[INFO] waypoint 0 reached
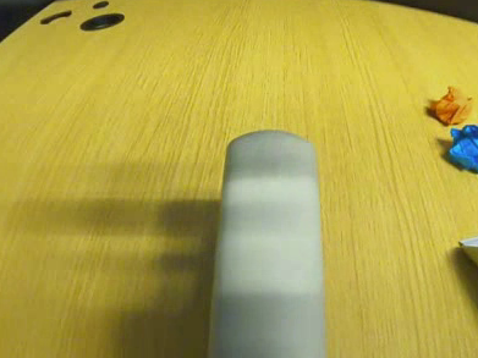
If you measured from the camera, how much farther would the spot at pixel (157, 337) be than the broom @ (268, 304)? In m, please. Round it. 0.05 m
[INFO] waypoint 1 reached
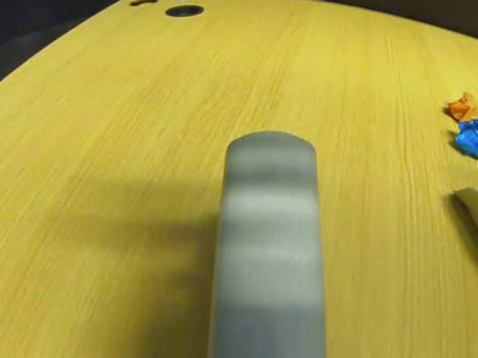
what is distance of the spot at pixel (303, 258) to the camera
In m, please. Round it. 0.13 m
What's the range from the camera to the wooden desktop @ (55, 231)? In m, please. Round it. 0.23 m
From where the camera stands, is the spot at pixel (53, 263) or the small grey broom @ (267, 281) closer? the small grey broom @ (267, 281)
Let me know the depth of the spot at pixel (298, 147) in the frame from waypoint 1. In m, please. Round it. 0.16 m
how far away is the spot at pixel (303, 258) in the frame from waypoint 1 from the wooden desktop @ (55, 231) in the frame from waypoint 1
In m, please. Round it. 0.17 m
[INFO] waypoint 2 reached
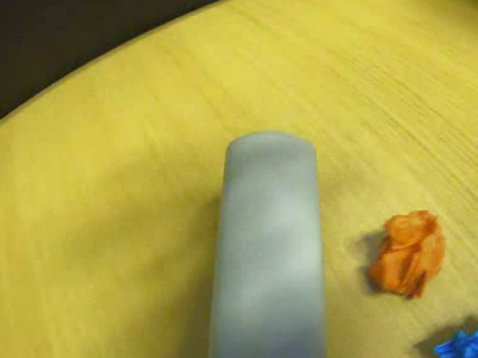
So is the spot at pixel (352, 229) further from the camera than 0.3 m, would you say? no
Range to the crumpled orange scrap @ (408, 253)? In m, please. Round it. 0.15 m
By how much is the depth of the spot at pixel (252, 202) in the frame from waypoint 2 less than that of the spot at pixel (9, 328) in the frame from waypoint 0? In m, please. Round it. 0.03 m
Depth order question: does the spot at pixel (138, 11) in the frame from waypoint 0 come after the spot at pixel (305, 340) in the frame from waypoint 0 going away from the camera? yes
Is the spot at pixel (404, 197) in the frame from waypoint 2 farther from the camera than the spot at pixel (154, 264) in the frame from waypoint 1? no
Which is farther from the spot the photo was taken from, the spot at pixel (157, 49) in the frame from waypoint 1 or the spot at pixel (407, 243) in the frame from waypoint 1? the spot at pixel (157, 49) in the frame from waypoint 1
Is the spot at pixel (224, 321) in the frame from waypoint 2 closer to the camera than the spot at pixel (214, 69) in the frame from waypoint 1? yes
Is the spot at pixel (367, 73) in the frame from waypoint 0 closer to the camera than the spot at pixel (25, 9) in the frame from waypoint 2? no
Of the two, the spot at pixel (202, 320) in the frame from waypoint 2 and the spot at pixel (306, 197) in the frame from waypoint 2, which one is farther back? the spot at pixel (202, 320) in the frame from waypoint 2
